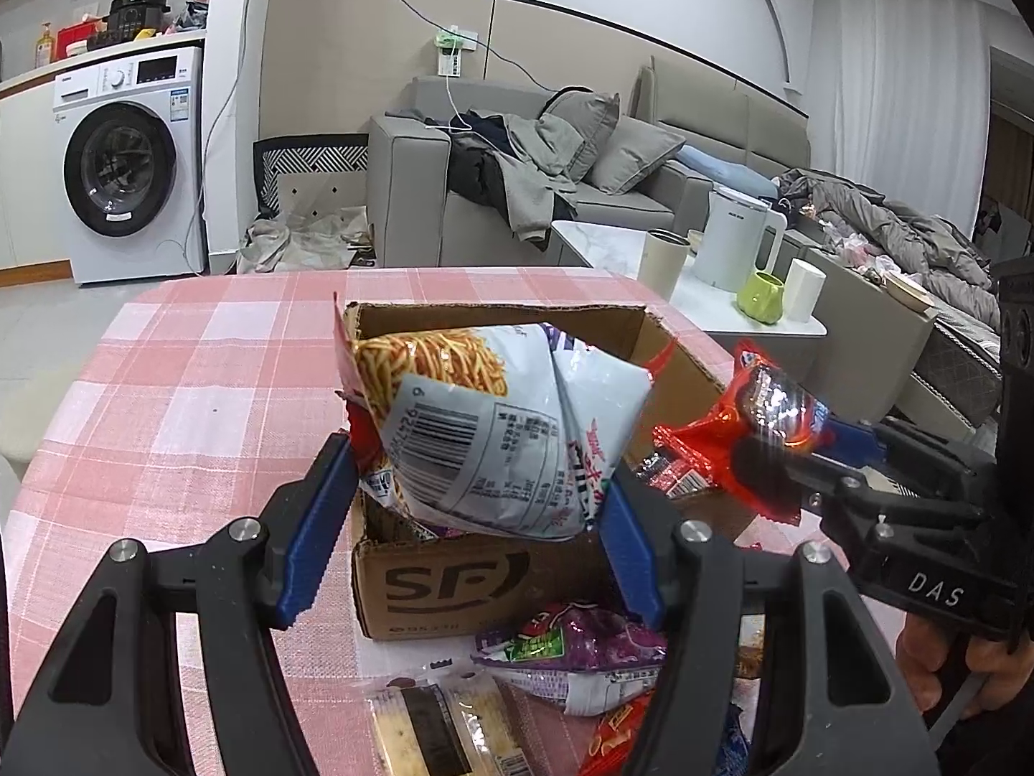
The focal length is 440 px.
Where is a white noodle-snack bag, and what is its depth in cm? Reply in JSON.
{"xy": [504, 429], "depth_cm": 8.2}
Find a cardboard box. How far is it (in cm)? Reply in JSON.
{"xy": [412, 588], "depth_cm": 14.1}
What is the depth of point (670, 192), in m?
1.784
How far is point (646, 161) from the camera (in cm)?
180.9
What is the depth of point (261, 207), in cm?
191.8
